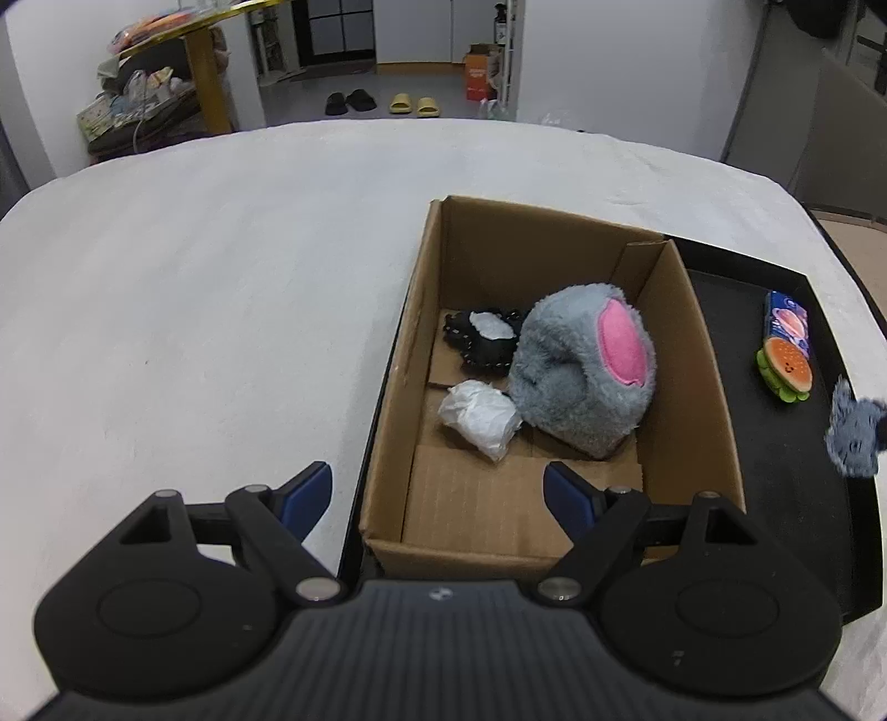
**If the camera panned right, would the grey plush's distance from the centre of the view grow?**
no

**Within the frame, could more equal-width items be lined up side by side to the right of the grey plush than to its left?**
no

